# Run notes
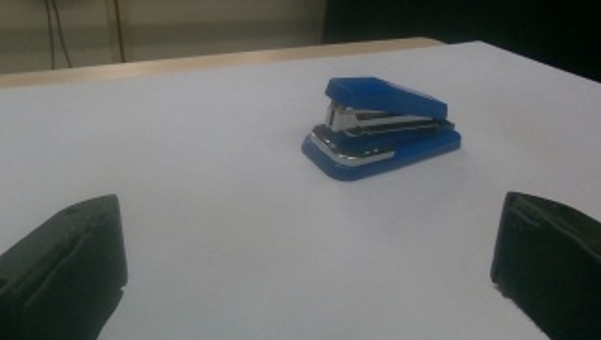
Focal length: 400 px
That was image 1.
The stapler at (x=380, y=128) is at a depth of 305 mm.
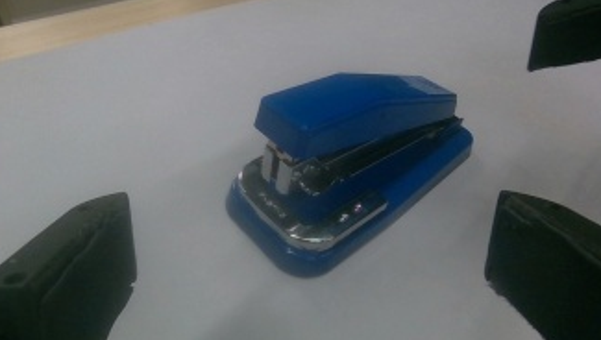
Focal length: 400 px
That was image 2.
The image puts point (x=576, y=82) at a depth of 306 mm.
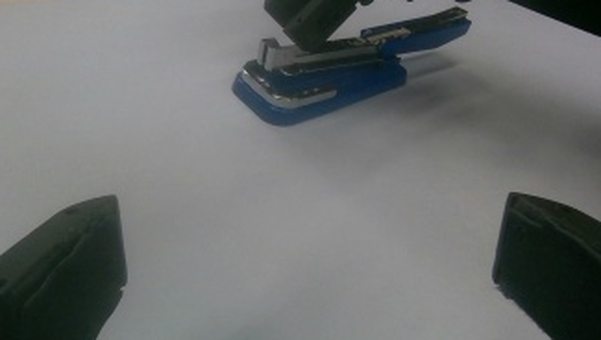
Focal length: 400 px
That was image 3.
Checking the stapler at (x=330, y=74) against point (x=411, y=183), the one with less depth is point (x=411, y=183).
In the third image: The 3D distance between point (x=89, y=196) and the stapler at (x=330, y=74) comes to 169 mm.
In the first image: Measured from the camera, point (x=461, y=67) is 539 mm away.
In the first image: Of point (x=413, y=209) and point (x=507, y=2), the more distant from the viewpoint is point (x=507, y=2).
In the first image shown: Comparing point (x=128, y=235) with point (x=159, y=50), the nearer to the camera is point (x=128, y=235).
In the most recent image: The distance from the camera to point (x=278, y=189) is 209 mm.
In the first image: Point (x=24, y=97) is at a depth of 326 mm.
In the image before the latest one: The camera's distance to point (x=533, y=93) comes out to 287 mm.
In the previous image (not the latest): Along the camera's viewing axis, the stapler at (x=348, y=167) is 168 mm out.
